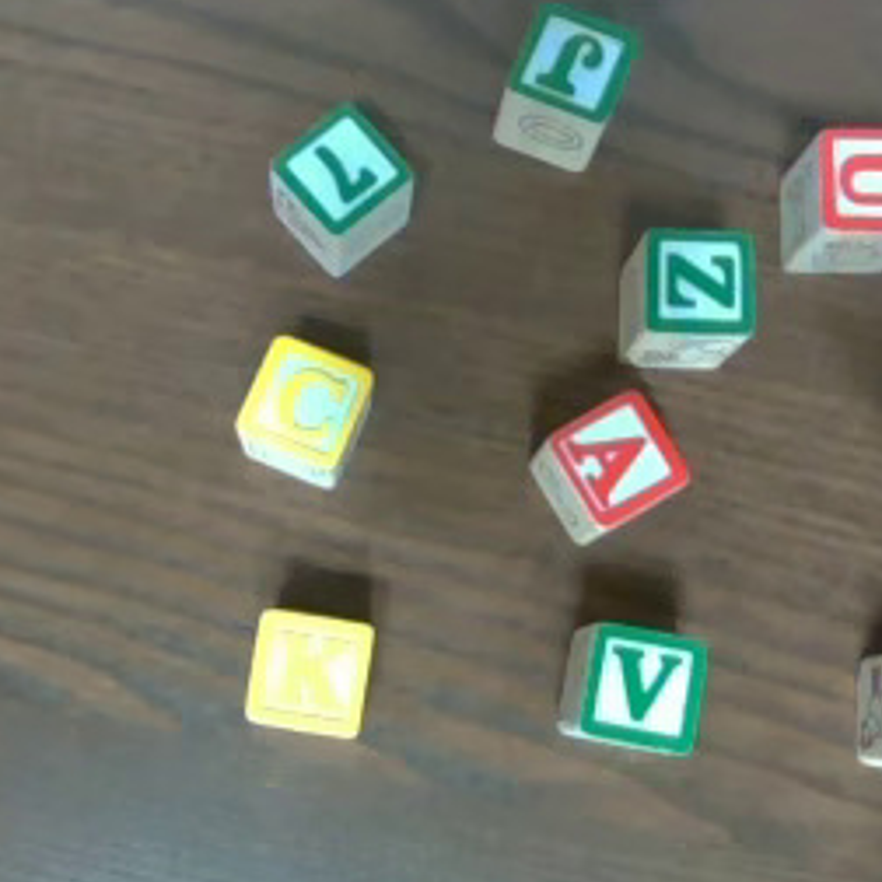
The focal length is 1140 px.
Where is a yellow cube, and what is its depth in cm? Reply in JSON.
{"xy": [306, 414], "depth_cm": 30.8}
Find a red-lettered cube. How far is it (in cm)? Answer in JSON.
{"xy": [610, 467], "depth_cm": 30.4}
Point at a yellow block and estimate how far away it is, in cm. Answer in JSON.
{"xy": [313, 649], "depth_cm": 30.0}
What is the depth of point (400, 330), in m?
0.34
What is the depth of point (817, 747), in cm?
32.2
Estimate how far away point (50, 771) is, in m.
0.33
